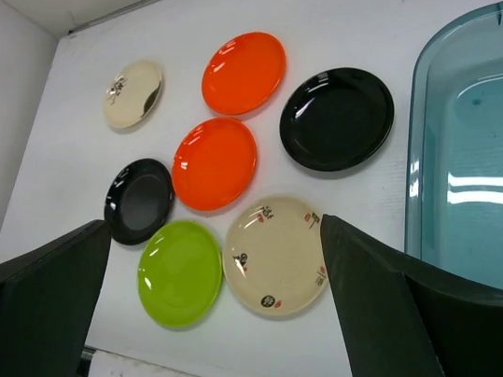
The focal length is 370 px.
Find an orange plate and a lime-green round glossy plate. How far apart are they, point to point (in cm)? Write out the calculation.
Orange plate: at (243, 75), depth ≈ 60.1 cm
Lime-green round glossy plate: at (179, 277), depth ≈ 53.6 cm
Gap across the image ≈ 32.6 cm
Depth gap = 60.1 − 53.6 = 6.5 cm
Distance = √(gap across the image² + depth gap²) = √(32.6² + 6.5²) = 33.2 cm
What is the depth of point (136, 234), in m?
0.60
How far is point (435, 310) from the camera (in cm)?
6.8
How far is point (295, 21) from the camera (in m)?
0.59
